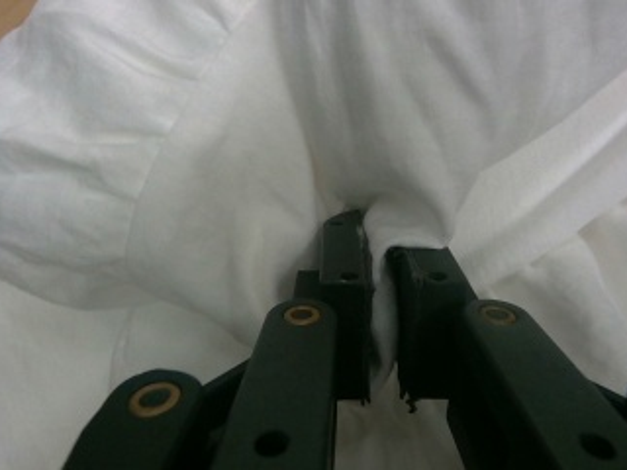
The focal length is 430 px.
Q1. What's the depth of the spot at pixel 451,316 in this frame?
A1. 2.9 inches

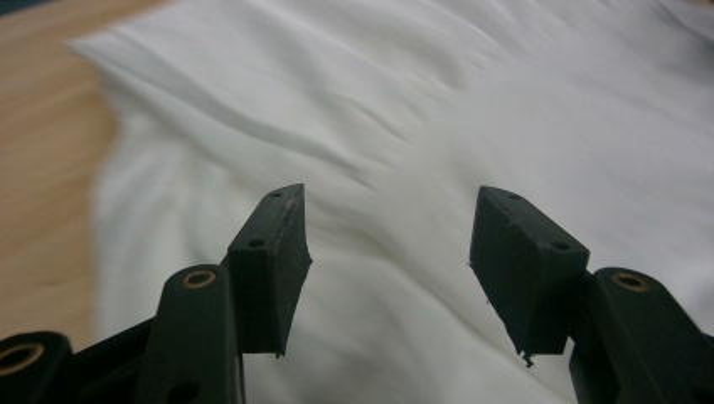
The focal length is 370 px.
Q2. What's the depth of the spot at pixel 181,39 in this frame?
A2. 10.7 inches

